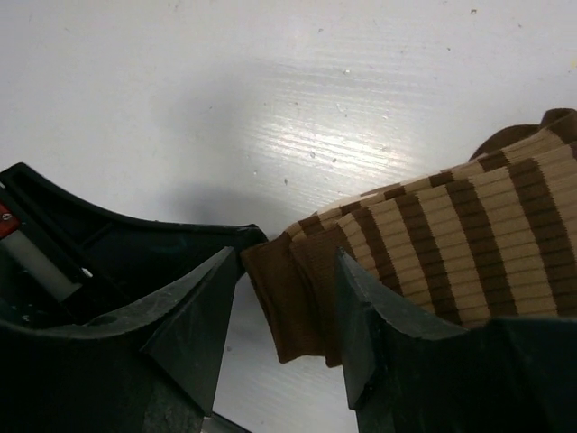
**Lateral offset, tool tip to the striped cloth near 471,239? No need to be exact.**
Centering the tool tip on the striped cloth near 471,239 calls for a sideways translation of 9 cm right.

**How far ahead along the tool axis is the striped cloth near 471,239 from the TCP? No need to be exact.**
Along the gripper's pointing direction, the striped cloth near 471,239 lies ahead of the fingertips by 2 cm.

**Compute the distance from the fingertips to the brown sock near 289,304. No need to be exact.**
The straight-line distance between the gripper tips and the brown sock near 289,304 is 5 cm.

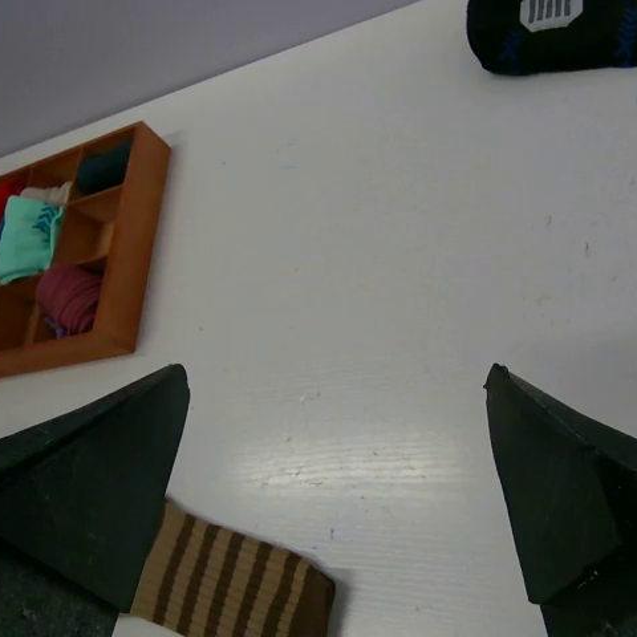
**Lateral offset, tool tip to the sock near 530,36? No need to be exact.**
Centering the tool tip on the sock near 530,36 calls for a sideways translation of 15 cm right.

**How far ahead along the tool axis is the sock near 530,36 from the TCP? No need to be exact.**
Along the gripper's pointing direction, the sock near 530,36 lies ahead of the fingertips by 38 cm.

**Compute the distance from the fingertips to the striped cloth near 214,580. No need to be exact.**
The straight-line distance between the gripper tips and the striped cloth near 214,580 is 31 cm.

